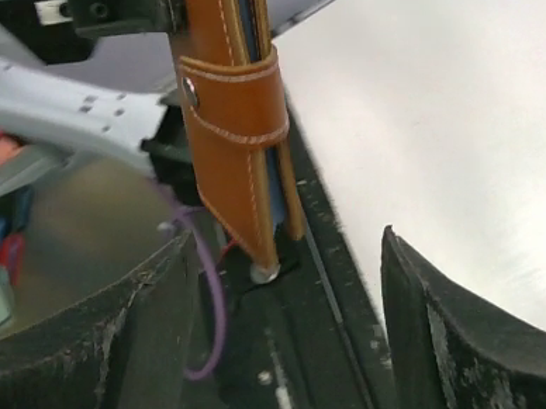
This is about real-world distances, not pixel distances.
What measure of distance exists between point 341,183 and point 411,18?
0.22 metres

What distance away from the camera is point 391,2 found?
0.63 meters

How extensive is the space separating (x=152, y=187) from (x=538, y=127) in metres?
0.44

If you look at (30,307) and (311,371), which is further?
(30,307)

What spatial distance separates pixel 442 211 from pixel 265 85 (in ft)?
1.23

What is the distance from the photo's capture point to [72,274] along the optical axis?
68.5 centimetres

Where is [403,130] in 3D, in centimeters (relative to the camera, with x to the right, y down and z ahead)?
(12.9, -7.4, 53.8)

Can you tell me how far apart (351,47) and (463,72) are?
0.489 feet

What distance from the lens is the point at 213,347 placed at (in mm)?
530

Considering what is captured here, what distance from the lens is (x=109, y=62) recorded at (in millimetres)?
768

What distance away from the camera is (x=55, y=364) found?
0.236 ft

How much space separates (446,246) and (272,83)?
36.0cm

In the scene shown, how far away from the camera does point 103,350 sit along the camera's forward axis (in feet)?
0.27

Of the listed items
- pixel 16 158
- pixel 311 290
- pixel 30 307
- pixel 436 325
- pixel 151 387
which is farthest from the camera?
pixel 16 158

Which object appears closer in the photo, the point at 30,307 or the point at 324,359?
the point at 324,359

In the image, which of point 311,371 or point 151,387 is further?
point 311,371

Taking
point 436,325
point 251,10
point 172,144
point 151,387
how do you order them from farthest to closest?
point 172,144
point 251,10
point 151,387
point 436,325

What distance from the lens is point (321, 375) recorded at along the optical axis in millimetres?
465

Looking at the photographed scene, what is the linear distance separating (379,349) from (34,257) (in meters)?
0.49

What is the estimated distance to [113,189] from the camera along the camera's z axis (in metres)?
0.72

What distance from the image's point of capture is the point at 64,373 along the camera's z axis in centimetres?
7.2

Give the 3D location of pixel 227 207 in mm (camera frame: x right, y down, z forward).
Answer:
(-14, 1, 173)

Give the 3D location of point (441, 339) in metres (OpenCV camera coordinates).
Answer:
(0.025, 0.020, 0.081)
